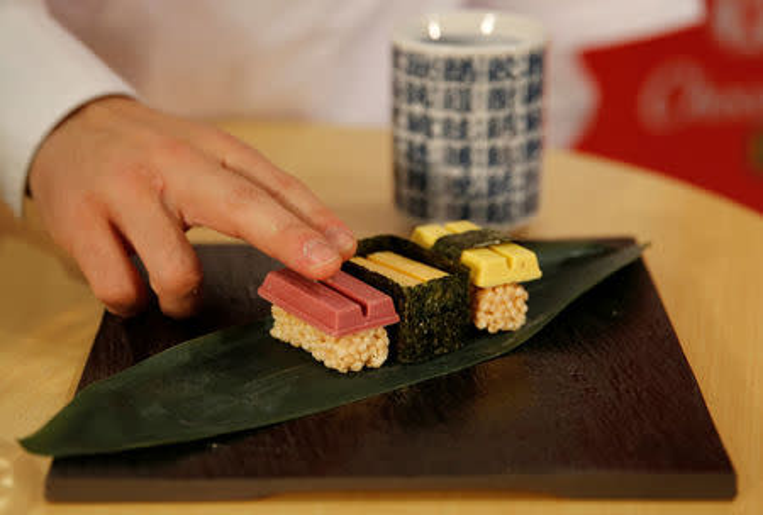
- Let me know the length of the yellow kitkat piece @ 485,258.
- It's 56 millimetres long.
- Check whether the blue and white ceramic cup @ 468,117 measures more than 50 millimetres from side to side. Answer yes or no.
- yes
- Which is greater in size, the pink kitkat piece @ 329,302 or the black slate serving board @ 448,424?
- The black slate serving board, in real size.
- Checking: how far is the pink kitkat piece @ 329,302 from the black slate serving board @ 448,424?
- About 71 millimetres apart.
